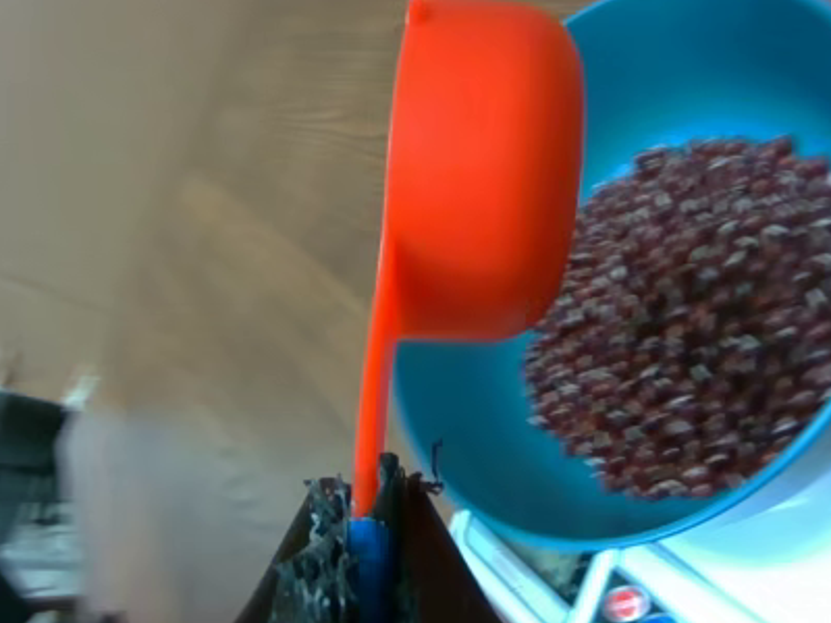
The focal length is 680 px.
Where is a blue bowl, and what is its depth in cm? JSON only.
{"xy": [721, 52], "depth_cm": 20.7}
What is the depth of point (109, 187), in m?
0.893
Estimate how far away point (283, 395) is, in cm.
50.1
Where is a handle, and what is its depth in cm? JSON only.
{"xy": [385, 341], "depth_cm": 9.8}
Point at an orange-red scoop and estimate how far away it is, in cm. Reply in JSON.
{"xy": [487, 96], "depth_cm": 9.9}
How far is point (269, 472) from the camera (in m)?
0.482
